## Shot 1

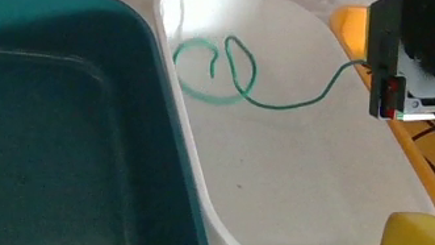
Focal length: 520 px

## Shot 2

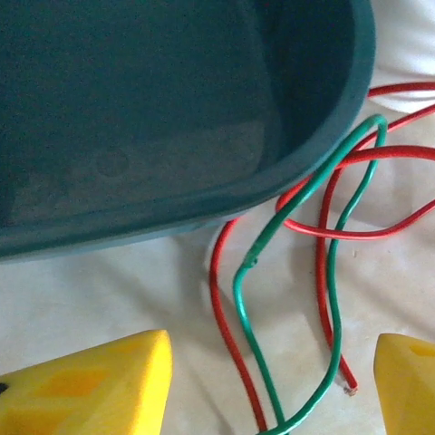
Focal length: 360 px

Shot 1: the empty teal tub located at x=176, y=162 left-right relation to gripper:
Right.
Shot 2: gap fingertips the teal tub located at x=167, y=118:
9.8 cm.
